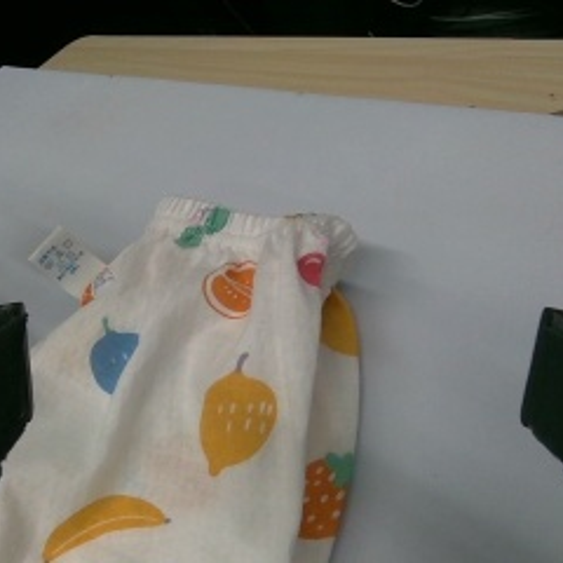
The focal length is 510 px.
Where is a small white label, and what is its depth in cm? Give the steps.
Location: (59, 256)
Edges: (43, 242), (90, 282)
Size in pixels = sqrt((90 - 43)^2 + (282 - 242)^2) = 62 px
Physical size ≈ 2.8 cm
Distance from the camera = focal length * physical size / size in pixels = 510 * 2.8 / 62 = 23.0 cm
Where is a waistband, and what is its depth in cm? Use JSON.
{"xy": [256, 219], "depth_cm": 21.3}
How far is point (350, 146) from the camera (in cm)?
26.5
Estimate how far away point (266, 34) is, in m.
1.385
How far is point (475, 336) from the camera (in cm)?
17.4
